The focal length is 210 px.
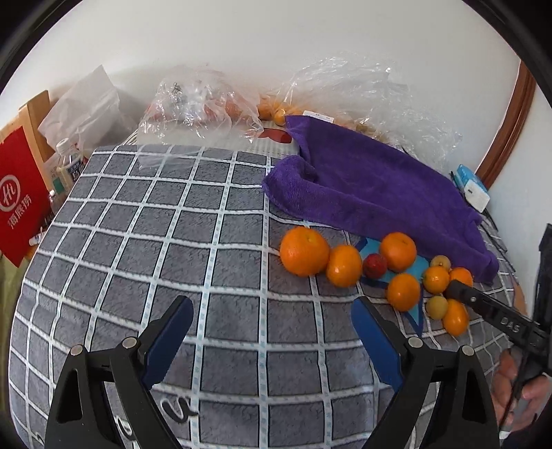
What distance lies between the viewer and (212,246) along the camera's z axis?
0.170 meters

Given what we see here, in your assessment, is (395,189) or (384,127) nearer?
(395,189)

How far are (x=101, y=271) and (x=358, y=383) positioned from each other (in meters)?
0.217

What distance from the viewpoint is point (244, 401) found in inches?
4.00

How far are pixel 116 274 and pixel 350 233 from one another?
0.719 feet

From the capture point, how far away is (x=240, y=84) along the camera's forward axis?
0.360 m

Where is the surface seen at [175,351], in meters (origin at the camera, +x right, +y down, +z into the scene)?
(-0.045, 0.051, 0.080)

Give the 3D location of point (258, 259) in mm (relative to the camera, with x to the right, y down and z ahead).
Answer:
(-11, 15, 167)

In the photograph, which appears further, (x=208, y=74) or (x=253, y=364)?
(x=208, y=74)

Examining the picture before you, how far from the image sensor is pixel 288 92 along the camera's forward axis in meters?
0.326

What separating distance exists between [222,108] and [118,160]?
16.0 cm

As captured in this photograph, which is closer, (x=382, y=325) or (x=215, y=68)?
(x=382, y=325)

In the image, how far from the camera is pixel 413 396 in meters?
0.039

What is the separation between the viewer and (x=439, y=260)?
0.187 m

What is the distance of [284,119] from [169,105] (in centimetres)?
19.9

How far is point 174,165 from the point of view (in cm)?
21.7

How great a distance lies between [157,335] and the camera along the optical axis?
2.77 inches

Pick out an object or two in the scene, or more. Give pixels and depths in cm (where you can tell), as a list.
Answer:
- red bag (21, 196)
- largest orange (304, 250): 15.6 cm
